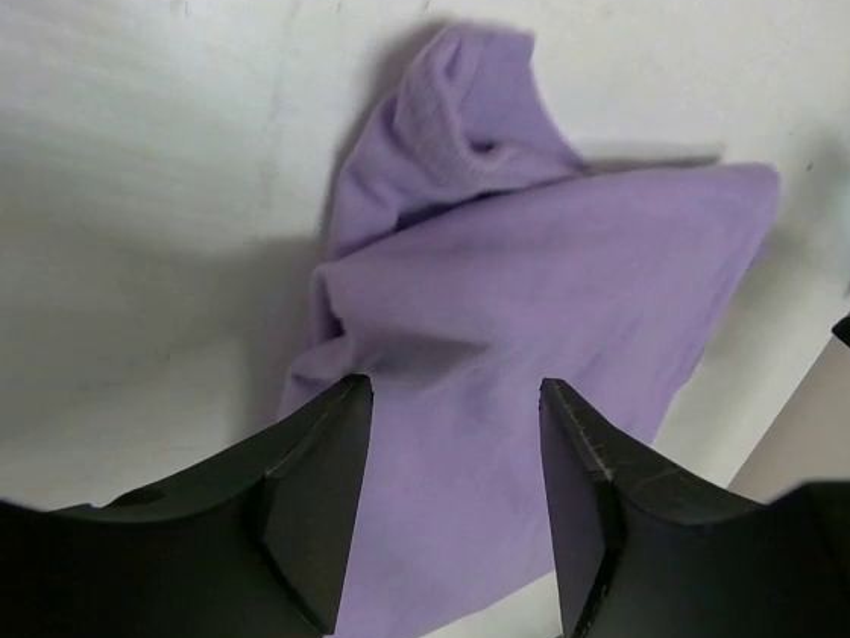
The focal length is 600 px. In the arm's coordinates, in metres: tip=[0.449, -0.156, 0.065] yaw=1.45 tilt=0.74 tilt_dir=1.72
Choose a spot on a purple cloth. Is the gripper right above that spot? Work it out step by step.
Purple cloth: at (516, 303)
Going straight down, the gripper lands at: (389, 334)
Error right in the picture ≈ 0.044 m
Error up in the picture ≈ -0.009 m (measured in the arm's xy plane; from this camera angle, the point appears above the landing spot)
Picture right, in the arm's axes = (cos(yaw), sin(yaw)) = (cos(1.45), sin(1.45)) = (0.121, 0.993)
Picture up, in the arm's axes = (-sin(yaw), cos(yaw)) = (-0.993, 0.121)
Move = error right × picture right + error up × picture up = 0.044 × (0.121, 0.993) + (-0.009) × (-0.993, 0.121) = (0.014, 0.043) m
Goal = tip + move = (0.449, -0.156) + (0.014, 0.043) = (0.463, -0.113) m
Distance to move = √(0.014² + 0.043²) = 0.045 m
Lined up (within 0.02 m)? 0.045 ≥ 0.02, so no
